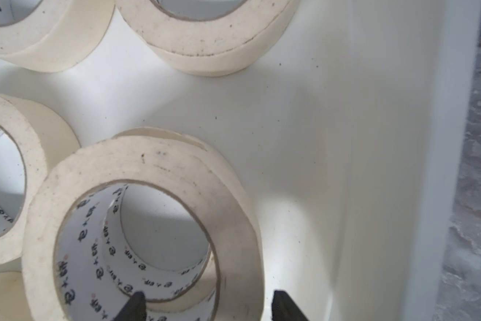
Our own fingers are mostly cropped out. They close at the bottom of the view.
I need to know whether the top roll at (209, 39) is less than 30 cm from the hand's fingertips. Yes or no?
Yes
